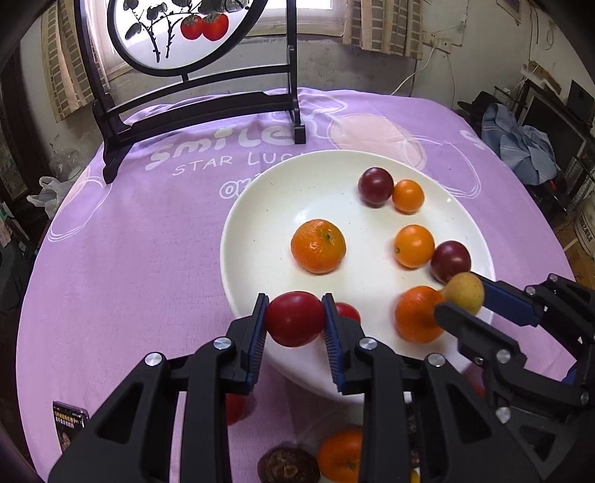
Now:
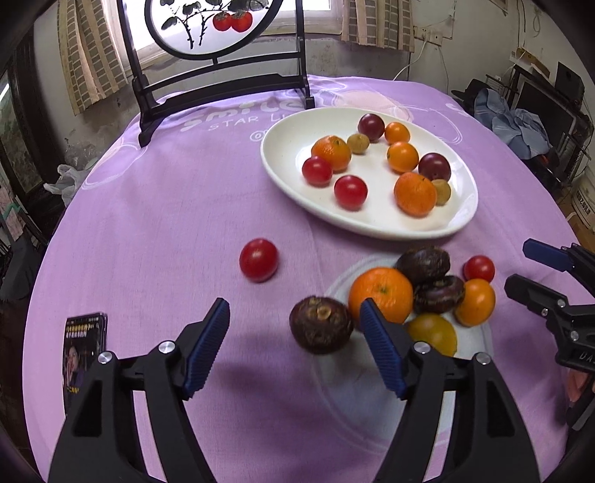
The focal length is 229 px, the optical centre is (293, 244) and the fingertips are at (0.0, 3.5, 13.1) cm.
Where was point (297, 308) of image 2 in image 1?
[264, 463]
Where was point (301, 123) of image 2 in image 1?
[283, 180]
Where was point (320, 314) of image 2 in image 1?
[287, 472]
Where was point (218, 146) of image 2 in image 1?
[181, 203]
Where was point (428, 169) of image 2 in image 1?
[445, 266]
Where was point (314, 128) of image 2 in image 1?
[300, 184]
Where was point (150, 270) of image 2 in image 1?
[117, 375]
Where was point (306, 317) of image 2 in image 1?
[272, 475]
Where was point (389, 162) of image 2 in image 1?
[396, 253]
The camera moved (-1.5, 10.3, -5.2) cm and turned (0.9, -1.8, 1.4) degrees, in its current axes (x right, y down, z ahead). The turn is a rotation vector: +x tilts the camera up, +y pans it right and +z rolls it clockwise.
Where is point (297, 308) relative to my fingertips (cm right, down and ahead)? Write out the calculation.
Same point in image 1: (264, 463)
Lens distortion: too large to triangulate
Depth by eye ≈ 14.7 cm
Right of the camera = (x - centre x) * depth / focal length = (297 - 293) * 14.7 / 229 = 0.3 cm
Down from the camera = (y - centre y) * depth / focal length = (308 - 244) * 14.7 / 229 = 4.1 cm
Offset = (right, down, depth) - fingertips = (0.3, 4.1, 14.7) - (0.0, 3.5, 13.1) = (0.3, 0.6, 1.6) cm
Between the fingers? maybe
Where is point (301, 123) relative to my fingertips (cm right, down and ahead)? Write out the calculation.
Same point in image 1: (283, 180)
Lens distortion: too large to triangulate
Depth by eye ≈ 28.3 cm
Right of the camera ≈ 1.0 cm
Down from the camera ≈ -16.6 cm
Offset = (right, down, depth) - fingertips = (1.0, -16.6, 28.3) - (0.0, 3.5, 13.1) = (1.0, -20.1, 15.2) cm
Between the fingers? no
